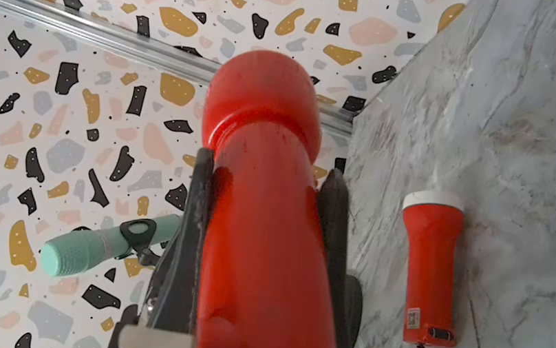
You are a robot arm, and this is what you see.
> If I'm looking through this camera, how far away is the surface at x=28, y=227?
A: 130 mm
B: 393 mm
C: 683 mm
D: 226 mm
C
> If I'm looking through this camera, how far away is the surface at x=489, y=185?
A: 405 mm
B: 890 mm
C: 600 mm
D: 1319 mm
A
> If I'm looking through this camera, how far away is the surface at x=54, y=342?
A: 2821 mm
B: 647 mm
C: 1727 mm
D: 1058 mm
B
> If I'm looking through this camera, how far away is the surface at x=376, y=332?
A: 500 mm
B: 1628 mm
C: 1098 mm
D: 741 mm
A
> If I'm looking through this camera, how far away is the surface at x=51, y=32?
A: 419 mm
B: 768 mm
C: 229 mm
B
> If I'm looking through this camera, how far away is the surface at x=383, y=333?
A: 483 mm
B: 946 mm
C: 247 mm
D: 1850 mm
A
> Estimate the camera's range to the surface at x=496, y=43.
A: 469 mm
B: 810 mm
A
